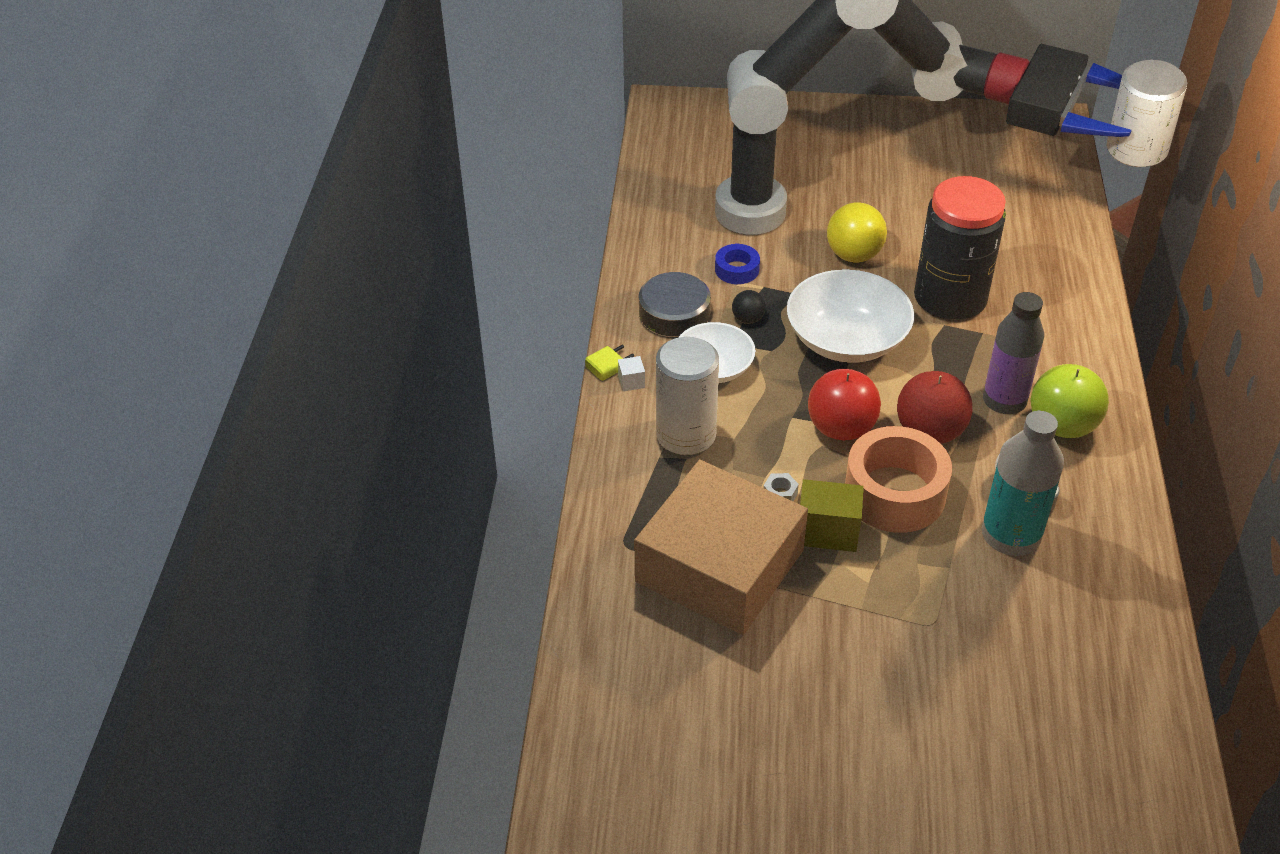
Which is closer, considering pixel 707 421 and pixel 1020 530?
pixel 1020 530

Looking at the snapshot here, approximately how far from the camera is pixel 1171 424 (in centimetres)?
196.9

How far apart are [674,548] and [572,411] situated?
1474mm

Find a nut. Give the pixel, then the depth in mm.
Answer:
[782, 483], 1572 mm

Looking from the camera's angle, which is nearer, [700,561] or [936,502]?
[700,561]

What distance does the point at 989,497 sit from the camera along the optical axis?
150.0cm

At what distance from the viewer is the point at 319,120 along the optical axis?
3.57 m

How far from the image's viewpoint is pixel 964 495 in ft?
5.14

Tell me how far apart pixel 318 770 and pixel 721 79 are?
3.550 ft

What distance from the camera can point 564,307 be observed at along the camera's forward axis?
3.10m

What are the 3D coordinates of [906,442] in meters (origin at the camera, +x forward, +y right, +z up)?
(1.566, 0.282, -0.016)

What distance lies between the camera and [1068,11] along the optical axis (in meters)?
1.96

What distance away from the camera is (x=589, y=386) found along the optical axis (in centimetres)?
168.7

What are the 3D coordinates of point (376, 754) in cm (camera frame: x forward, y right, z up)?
(193.7, -34.5, -42.8)

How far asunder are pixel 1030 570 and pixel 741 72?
2.208 feet

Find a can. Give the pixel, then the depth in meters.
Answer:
[1147, 112], 1.735 meters

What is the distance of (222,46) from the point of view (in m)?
3.80

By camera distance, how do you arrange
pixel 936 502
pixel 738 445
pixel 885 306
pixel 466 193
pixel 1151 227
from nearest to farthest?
1. pixel 936 502
2. pixel 738 445
3. pixel 885 306
4. pixel 1151 227
5. pixel 466 193

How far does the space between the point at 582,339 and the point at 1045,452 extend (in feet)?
5.59
